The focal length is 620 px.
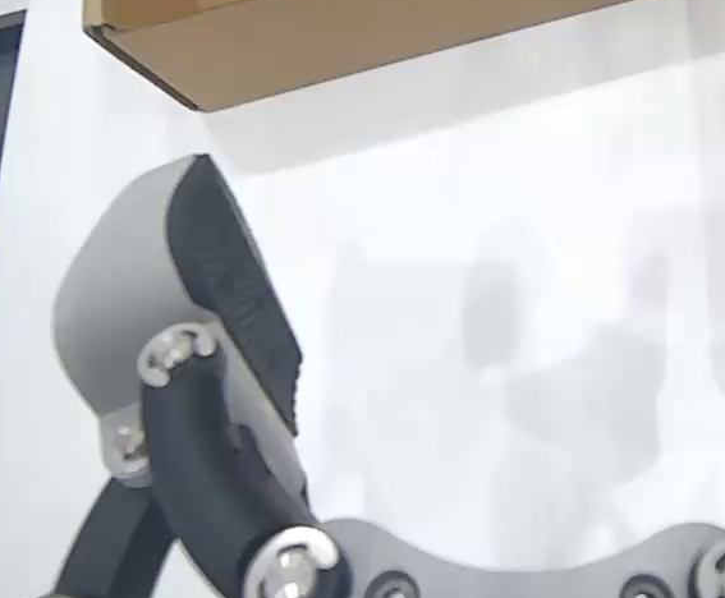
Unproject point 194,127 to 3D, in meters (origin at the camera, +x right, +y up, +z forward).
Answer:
(-0.076, 0.078, 0.286)

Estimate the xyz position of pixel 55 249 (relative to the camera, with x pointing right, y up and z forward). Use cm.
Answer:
(-13.5, 2.3, 29.8)

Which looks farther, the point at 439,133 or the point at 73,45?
the point at 73,45

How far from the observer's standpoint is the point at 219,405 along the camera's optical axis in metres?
0.09

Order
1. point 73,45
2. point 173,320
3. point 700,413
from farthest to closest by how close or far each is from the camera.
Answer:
1. point 73,45
2. point 700,413
3. point 173,320

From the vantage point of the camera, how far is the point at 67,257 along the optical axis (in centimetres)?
29.5

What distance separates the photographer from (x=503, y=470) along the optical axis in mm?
226

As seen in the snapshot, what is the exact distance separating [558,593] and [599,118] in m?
0.21

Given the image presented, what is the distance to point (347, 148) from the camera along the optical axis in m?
0.26

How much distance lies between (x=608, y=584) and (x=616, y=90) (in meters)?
0.22

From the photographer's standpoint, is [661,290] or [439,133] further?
[439,133]

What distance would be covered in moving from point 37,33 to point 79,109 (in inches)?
2.21

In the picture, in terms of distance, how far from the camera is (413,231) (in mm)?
250

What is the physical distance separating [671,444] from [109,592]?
0.18 metres

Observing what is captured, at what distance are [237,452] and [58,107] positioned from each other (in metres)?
0.28

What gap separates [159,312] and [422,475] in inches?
6.39

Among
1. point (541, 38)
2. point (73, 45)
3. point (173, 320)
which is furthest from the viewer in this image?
point (73, 45)

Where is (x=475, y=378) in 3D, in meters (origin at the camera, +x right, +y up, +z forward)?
(0.042, -0.030, 0.234)

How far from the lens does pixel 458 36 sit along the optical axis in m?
0.24

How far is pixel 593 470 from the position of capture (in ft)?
0.71

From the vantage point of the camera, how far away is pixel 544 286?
0.23m

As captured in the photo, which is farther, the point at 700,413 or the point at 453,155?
the point at 453,155

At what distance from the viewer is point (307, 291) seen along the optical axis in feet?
0.85
